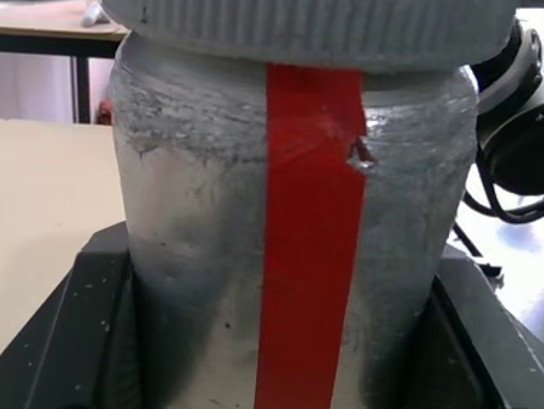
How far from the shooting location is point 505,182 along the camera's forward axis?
325mm

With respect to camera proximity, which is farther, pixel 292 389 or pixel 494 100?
pixel 494 100

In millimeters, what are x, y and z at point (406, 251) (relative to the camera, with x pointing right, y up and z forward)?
(15, -5, 65)

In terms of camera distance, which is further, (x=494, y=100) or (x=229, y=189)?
(x=494, y=100)

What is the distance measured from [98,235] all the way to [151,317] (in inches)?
0.64

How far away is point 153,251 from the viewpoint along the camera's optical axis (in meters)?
0.068

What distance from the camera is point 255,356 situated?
6.7cm

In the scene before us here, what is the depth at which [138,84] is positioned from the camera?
62 mm

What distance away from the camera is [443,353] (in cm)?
6.9

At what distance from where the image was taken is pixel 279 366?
6.8 cm

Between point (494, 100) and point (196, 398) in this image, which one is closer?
point (196, 398)

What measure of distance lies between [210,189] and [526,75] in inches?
10.95

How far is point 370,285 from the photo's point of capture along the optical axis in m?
0.065

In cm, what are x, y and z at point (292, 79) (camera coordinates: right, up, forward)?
(0.2, 1.3, 5.8)

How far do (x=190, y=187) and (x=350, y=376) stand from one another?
0.031 m

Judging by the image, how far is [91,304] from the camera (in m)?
0.067

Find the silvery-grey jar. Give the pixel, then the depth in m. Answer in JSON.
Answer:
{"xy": [192, 287], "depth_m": 0.066}
